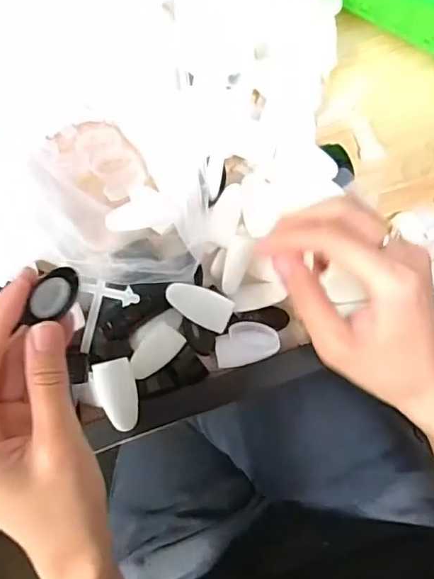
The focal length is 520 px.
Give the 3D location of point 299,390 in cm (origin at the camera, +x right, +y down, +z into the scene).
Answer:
(6.6, 8.0, 41.1)

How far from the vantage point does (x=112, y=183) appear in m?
0.38

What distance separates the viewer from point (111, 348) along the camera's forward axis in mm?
356

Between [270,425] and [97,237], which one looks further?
[270,425]

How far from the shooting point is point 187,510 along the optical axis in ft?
1.43

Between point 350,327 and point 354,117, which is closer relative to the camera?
point 350,327

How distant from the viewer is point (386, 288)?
252 millimetres

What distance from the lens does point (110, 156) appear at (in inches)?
15.11

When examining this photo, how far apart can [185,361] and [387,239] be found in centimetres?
16.2

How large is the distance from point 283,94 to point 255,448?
27.9 cm

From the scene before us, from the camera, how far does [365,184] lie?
0.39 m

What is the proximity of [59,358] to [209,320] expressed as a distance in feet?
0.43

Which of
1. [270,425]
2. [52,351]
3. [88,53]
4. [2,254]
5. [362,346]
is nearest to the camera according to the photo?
[52,351]

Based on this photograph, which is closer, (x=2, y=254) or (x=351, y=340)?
(x=351, y=340)

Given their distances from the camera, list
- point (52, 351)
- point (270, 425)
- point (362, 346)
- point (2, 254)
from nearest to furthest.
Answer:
1. point (52, 351)
2. point (362, 346)
3. point (2, 254)
4. point (270, 425)

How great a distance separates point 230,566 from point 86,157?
1.148 feet

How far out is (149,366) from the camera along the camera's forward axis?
341mm

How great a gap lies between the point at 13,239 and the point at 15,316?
0.356 ft

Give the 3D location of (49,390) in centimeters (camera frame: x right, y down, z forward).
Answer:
(-7.7, 4.6, 23.3)

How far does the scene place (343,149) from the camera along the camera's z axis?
0.39m

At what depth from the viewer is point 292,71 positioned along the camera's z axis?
38.9 cm

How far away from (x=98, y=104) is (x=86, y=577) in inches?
12.34

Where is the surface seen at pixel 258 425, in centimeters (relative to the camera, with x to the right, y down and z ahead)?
(3.4, 11.2, 42.2)
